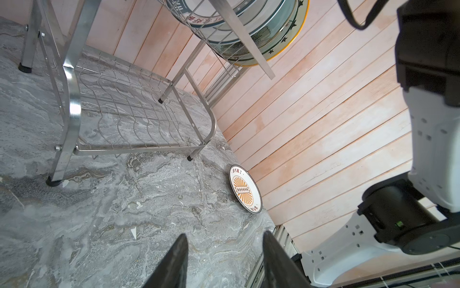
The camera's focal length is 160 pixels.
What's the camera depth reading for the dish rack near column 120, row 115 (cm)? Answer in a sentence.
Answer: The z-distance from the camera to the dish rack near column 120, row 115 is 40.4 cm.
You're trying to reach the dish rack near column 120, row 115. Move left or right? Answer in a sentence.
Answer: To line up with the dish rack near column 120, row 115, the gripper must shift left.
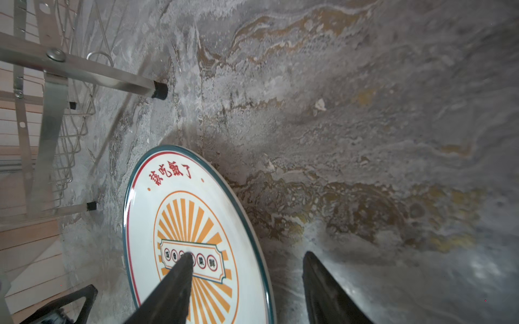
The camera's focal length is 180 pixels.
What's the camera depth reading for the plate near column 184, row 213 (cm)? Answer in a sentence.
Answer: The z-distance from the camera to the plate is 17.3 cm.
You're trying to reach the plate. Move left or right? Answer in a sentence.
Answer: To line up with the plate, the gripper must shift left.
